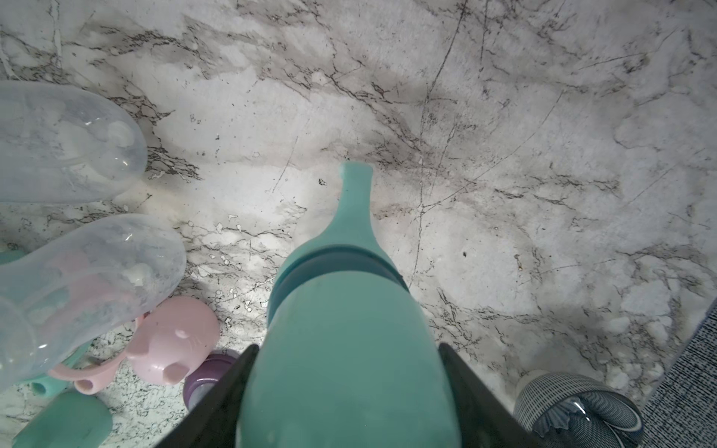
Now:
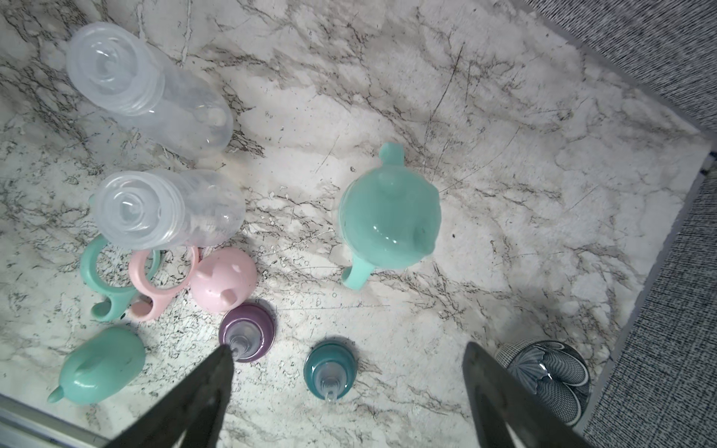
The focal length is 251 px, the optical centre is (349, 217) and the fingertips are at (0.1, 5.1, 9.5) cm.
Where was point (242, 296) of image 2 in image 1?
[197, 360]
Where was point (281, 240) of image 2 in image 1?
[240, 281]
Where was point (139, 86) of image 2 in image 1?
out of view
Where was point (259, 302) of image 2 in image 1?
[227, 353]
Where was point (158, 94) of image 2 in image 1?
out of view
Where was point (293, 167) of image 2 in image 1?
[241, 188]
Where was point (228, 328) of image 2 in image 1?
[191, 391]
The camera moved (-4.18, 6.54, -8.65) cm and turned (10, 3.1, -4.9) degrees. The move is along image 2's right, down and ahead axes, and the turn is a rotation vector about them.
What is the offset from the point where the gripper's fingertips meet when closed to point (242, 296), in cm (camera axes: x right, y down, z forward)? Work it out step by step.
Match in image 1: (197, 360)
Lens distortion: small
With the camera's turn undone = (197, 360) rotated by (-10, -3.1, 4.9) degrees = (141, 415)
Shift in y = 415 − 296 = 119 px
Pixels from centre = 415 − 217 = 198 px
Depth = (focal length × move down − pixels from centre × move ahead) ÷ shift = (251 × 6.54 − 198 × (-8.65)) ÷ 119 = (1641.54 − (-1712.7)) ÷ 119 = 3354.24 ÷ 119 = 28.2 cm
Right of the camera ≈ -12.0 cm
Down from the camera ≈ 8.3 cm
From the fingertips = (right, down, depth) − fingertips = (-12.0, 8.3, 28.2) − (0.1, 5.1, 9.5) = (-12.1, 3.2, 18.7) cm
Is that point where the fingertips would close? no
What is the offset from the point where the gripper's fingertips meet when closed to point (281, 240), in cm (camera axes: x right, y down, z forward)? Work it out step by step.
Match in image 1: (240, 281)
Lens distortion: small
With the camera's turn undone = (240, 281) rotated by (-10, -3.1, 4.9) degrees = (209, 321)
Shift in y = 321 − 240 = 81 px
Pixels from centre = 321 − 217 = 104 px
Depth = (focal length × move down − pixels from centre × move ahead) ÷ shift = (251 × 6.54 − 104 × (-8.65)) ÷ 81 = (1641.54 − (-899.6)) ÷ 81 = 2541.14 ÷ 81 = 31.4 cm
Right of the camera ≈ -8.5 cm
Down from the camera ≈ 2.7 cm
From the fingertips = (right, down, depth) − fingertips = (-8.5, 2.7, 31.4) − (0.1, 5.1, 9.5) = (-8.6, -2.4, 21.9) cm
Is that point where the fingertips would close? no
